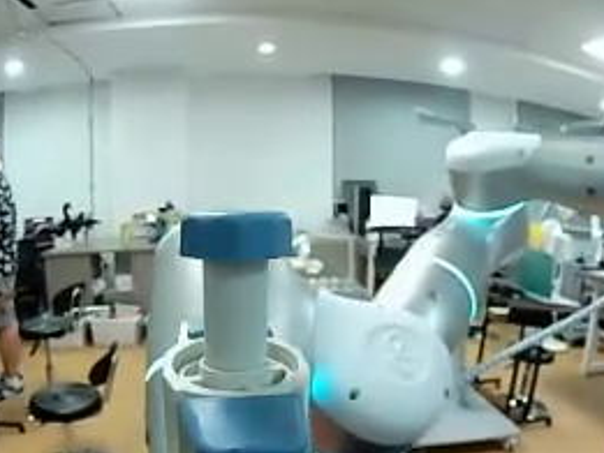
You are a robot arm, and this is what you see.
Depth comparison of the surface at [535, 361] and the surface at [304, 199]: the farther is the surface at [304, 199].
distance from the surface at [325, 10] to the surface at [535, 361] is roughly 9.6 feet
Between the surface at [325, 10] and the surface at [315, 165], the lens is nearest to the surface at [325, 10].
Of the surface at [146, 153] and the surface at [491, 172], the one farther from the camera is the surface at [146, 153].
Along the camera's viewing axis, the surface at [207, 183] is 16.9 feet out.
